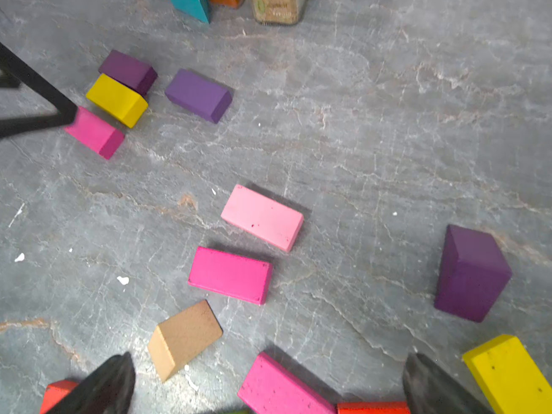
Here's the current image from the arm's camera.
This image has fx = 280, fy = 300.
As far as I can tell, the tan block at [186, 339] is one hundred ninety-eight millimetres from the camera.
The magenta brick at [286, 404] lies at roughly one hundred eighty-one millimetres from the camera.
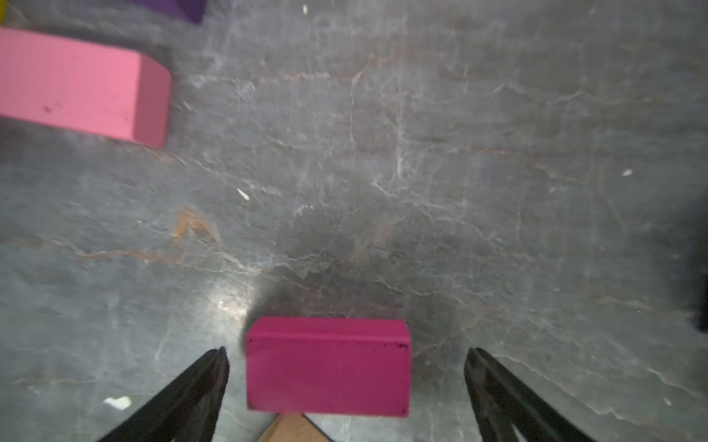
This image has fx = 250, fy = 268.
As far as I can tell, the short magenta block at [327, 367] is ninety millimetres from the camera.
Point [162, 31] lies at roughly ninety-nine millimetres from the camera.
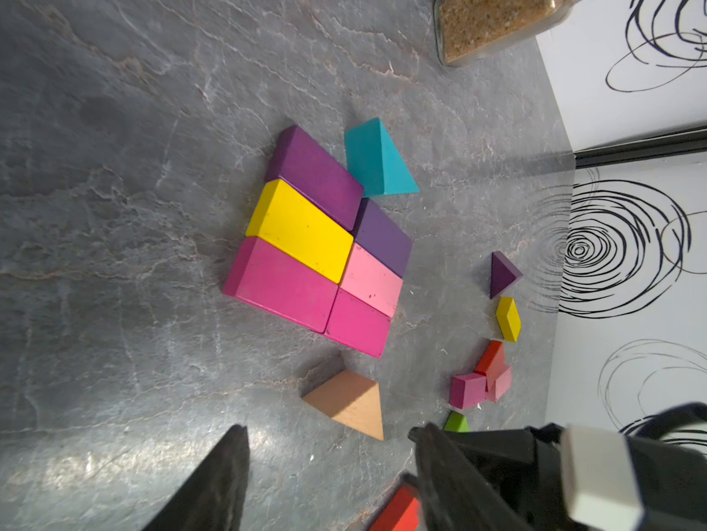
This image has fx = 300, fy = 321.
As far as I can tell, point [143, 298] is one hundred sixteen millimetres from the camera.
Point [13, 25] lies at roughly eighty-seven millimetres from the camera.
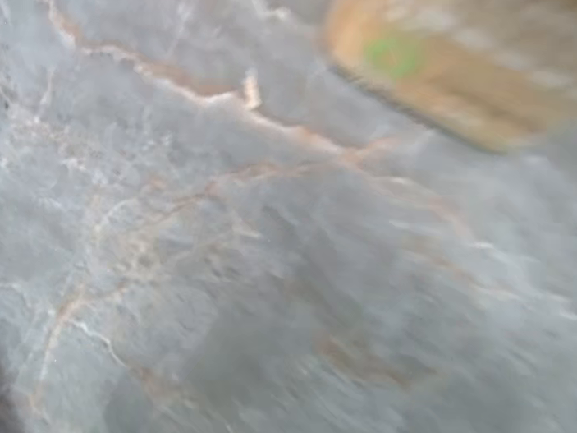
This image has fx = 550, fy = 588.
As far as I can tell, point [249, 432] is one hundred fifteen millimetres from the camera.
Point [333, 333] lies at roughly one hundred eighteen millimetres from the camera.
